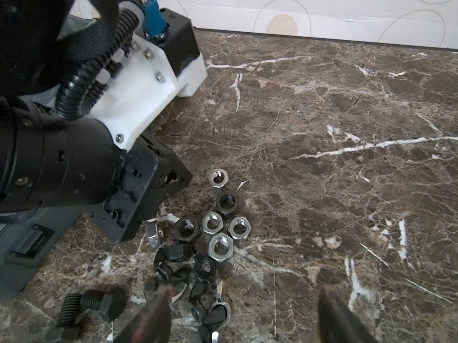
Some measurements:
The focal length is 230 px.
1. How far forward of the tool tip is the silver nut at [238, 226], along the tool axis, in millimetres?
About 123 mm.
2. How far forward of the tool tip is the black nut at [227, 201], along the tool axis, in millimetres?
About 144 mm.
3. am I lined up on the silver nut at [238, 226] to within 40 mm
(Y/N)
N.
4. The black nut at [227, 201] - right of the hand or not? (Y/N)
N.
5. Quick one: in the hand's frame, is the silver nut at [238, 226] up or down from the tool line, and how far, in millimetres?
Down by 61 mm.
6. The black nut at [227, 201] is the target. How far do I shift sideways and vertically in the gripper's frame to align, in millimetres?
Left by 19 mm, down by 46 mm.
